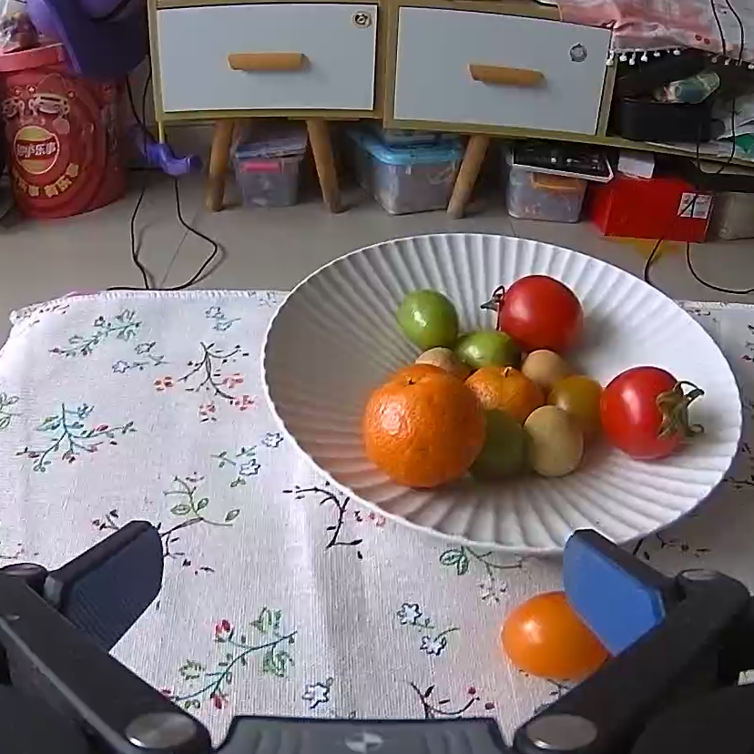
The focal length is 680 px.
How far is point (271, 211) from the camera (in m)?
1.198
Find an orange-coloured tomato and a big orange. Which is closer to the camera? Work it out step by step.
Orange-coloured tomato: at (543, 636), depth: about 20.0 cm
Big orange: at (421, 422), depth: about 22.4 cm
Comparison: 20.0 < 22.4
Closer: orange-coloured tomato
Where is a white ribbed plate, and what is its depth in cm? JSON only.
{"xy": [335, 343], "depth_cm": 30.6}
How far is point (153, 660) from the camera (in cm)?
21.0
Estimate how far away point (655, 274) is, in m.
1.092
